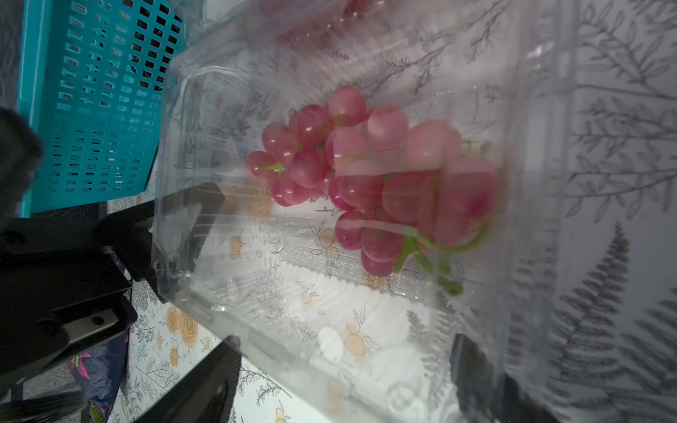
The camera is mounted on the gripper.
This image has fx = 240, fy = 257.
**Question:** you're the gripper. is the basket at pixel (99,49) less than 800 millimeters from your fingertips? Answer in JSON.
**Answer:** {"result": true}

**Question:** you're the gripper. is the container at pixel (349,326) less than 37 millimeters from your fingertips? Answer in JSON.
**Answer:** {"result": false}

